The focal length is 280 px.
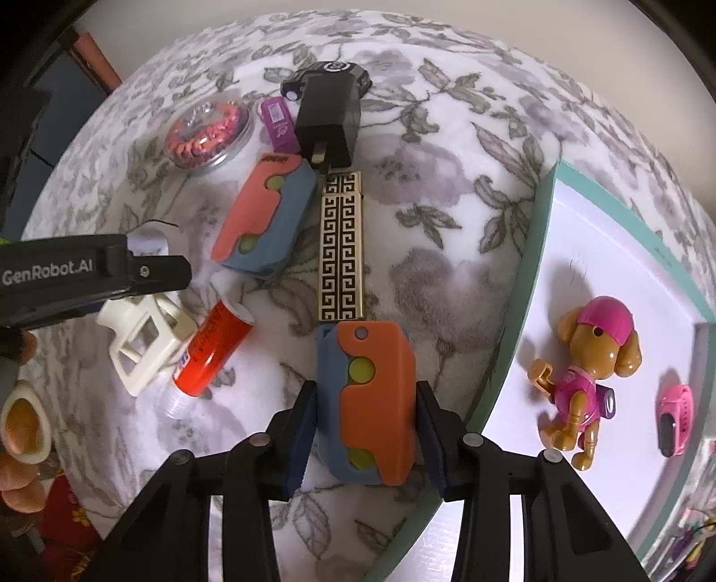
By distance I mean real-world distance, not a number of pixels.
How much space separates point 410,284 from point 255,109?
0.194m

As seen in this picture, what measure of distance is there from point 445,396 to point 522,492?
64 mm

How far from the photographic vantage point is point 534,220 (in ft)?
0.401

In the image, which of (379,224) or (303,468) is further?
(379,224)

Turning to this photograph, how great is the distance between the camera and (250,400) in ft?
0.426

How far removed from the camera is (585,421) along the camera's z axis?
0.089 metres

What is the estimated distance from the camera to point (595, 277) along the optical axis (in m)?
0.123

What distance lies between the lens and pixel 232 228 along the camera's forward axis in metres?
0.125

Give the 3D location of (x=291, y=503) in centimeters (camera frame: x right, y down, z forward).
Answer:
(-3.8, 10.0, 11.8)

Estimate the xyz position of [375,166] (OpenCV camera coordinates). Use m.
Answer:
(0.007, -0.089, 0.147)

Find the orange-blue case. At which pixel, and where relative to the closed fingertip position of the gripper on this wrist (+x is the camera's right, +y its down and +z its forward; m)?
(372, 403), offset (0.002, -0.003, -0.028)

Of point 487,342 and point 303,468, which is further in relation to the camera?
point 487,342

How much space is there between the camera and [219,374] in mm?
133

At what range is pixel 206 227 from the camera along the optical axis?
150mm

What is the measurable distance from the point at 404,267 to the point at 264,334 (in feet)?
0.257

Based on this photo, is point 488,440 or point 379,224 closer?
point 488,440

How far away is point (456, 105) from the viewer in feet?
0.500

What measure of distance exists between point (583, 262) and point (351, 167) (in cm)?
15.3
